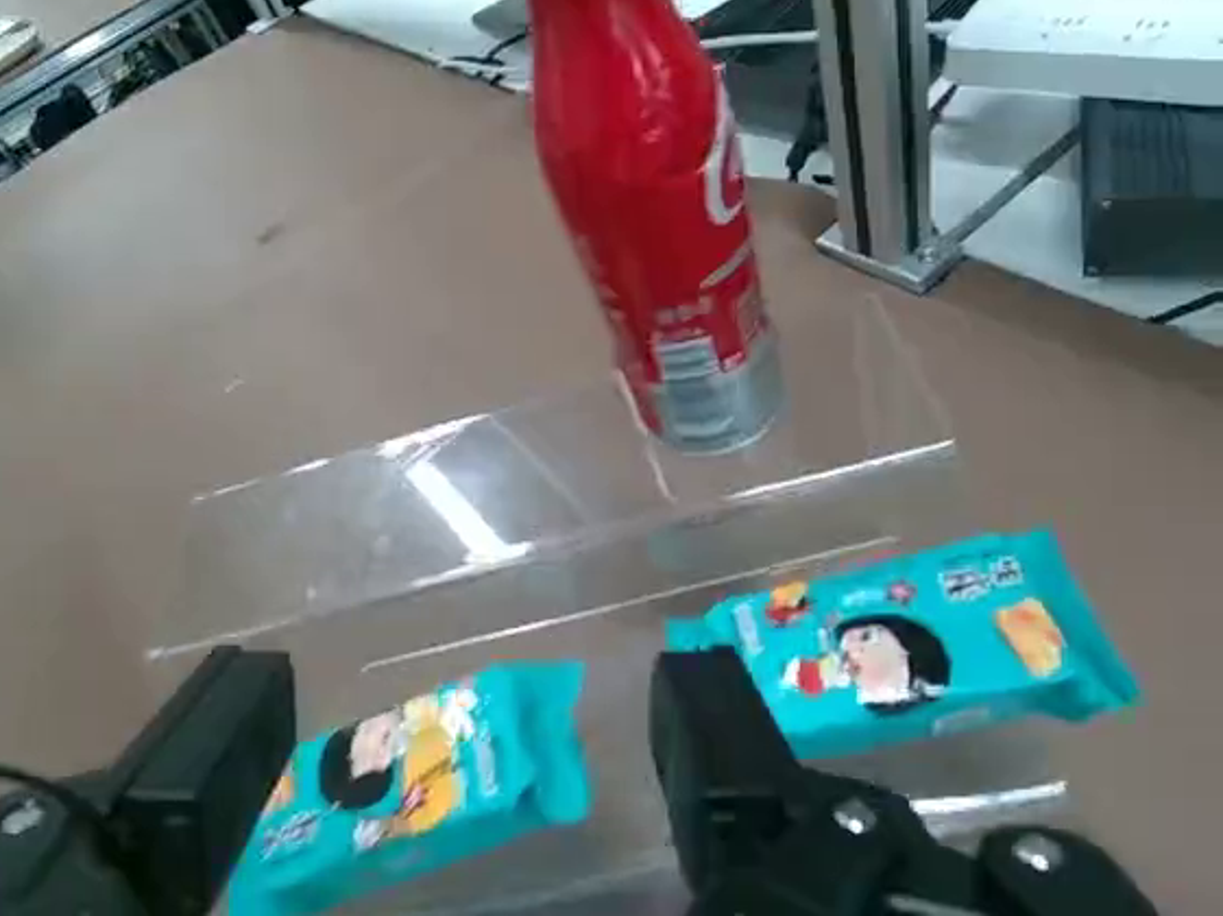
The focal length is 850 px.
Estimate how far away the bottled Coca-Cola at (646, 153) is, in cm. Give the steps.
Actual size ≈ 5.1 cm
Edges: (543, 172), (740, 137)
Size in the image = √((740 − 543)² + (172 − 137)²) = 200 px
Distance = focal length × actual size ÷ size in the image = 850 × 5.1 ÷ 200 = 21.7 cm
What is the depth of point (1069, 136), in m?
0.55
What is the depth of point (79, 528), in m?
0.62
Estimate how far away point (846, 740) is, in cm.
23.6
